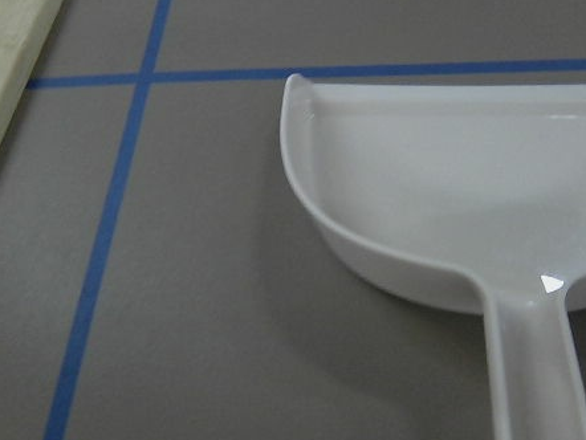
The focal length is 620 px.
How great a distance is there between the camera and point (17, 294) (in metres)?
0.356

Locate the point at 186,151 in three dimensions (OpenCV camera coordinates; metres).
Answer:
(-0.066, -0.042, 0.386)

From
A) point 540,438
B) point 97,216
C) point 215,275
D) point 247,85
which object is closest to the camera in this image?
point 540,438

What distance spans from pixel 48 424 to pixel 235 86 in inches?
8.85

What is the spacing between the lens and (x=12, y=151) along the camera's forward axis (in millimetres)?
402

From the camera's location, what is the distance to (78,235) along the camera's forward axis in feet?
1.210

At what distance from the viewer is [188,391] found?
0.316 meters

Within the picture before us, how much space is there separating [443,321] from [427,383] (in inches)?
1.29

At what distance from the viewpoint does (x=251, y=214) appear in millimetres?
359

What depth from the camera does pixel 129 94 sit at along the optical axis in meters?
0.414

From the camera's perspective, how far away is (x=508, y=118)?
354 mm

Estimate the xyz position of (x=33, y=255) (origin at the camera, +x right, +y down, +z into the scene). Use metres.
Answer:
(-0.149, 0.020, 0.367)

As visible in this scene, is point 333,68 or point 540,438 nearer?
point 540,438

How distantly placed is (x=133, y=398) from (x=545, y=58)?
31.2 centimetres

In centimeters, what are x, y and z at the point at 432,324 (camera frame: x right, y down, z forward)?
(7.1, 5.3, 31.2)

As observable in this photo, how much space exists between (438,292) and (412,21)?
8.23 inches

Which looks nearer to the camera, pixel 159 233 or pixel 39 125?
pixel 159 233

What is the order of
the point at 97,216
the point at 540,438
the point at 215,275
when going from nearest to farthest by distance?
the point at 540,438 → the point at 215,275 → the point at 97,216

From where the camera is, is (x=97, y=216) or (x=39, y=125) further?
(x=39, y=125)

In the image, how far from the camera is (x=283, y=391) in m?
0.308

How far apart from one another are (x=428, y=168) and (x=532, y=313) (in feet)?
0.376

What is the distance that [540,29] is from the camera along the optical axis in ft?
1.277

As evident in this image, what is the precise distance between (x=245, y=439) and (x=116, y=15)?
0.311 meters
